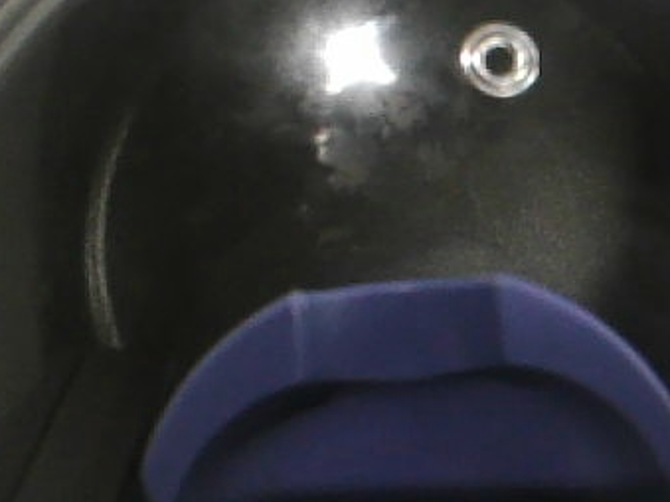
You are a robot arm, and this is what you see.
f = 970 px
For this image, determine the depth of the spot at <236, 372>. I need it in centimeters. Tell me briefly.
Measured from the camera, the spot at <236, 372> is 9.0 centimeters away.
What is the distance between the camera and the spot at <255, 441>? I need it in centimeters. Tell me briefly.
From the lens, the spot at <255, 441> is about 9.4 centimeters away.
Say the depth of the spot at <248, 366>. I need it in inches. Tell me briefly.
The spot at <248, 366> has a depth from the camera of 3.5 inches.
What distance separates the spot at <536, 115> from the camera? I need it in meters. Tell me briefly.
The distance between the lens and the spot at <536, 115> is 0.234 meters.
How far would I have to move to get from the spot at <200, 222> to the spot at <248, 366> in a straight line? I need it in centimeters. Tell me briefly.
The real-world distance between the spot at <200, 222> and the spot at <248, 366> is approximately 15.8 centimeters.
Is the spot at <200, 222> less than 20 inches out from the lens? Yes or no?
yes
